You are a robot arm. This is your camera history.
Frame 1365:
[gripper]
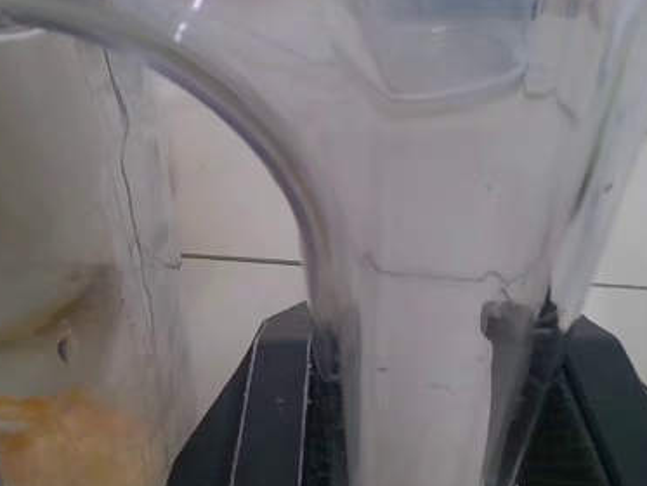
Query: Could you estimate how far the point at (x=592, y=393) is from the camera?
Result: approx. 6.7 cm
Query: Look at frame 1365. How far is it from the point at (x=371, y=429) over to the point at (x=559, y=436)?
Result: approx. 1.9 cm
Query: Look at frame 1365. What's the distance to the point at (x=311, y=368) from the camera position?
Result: approx. 7.1 cm
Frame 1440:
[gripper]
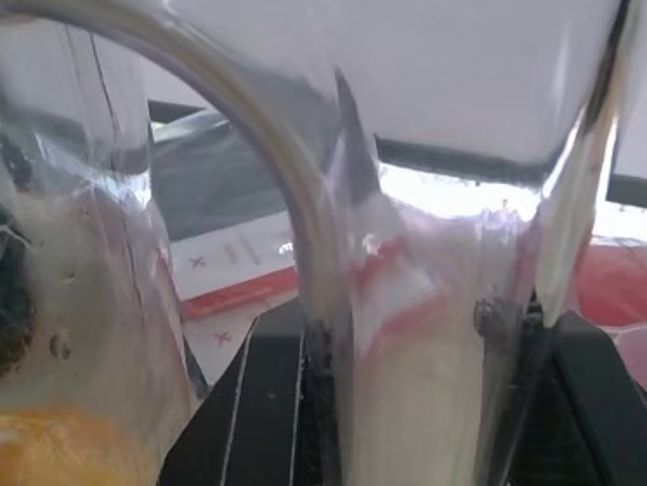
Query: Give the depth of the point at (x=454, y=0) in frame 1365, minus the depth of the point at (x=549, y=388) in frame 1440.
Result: 3.3 cm
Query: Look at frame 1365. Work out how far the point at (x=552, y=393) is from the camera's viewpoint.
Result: approx. 7.0 cm
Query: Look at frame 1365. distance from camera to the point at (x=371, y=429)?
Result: approx. 7.2 cm
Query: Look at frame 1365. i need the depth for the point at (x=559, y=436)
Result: approx. 6.8 cm
